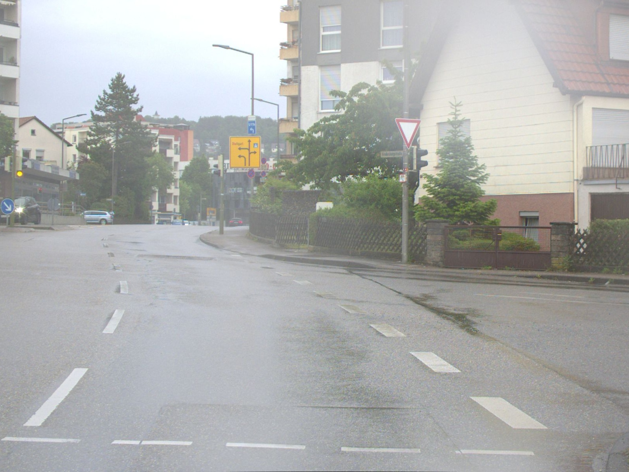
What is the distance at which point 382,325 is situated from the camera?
655 inches

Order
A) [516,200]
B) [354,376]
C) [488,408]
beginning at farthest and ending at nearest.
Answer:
[516,200] → [354,376] → [488,408]

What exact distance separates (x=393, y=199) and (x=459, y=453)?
29.3m

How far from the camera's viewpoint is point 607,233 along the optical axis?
29.7 m

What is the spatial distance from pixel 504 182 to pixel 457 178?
398 centimetres

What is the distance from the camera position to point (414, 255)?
32.9m

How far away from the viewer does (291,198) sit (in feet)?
182

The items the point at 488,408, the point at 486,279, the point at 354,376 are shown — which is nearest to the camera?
the point at 488,408

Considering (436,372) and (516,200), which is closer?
(436,372)

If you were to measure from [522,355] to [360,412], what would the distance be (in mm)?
4172

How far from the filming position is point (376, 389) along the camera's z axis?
11214 mm

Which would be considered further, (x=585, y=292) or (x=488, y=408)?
(x=585, y=292)

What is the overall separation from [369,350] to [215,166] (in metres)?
50.0

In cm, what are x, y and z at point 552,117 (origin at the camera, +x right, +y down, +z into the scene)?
(617, -305, 3493)

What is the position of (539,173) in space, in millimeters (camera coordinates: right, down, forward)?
(5934, -1628, 35364)

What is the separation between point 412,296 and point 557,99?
1447 centimetres

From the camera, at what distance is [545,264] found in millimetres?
30647

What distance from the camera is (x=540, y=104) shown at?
35.3 meters

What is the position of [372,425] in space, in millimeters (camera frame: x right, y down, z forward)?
(404, 1313, 9388)

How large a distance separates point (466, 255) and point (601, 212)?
13.1ft

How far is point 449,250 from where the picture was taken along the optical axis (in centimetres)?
3223

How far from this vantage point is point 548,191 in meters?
35.0

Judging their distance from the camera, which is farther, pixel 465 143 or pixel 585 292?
pixel 465 143
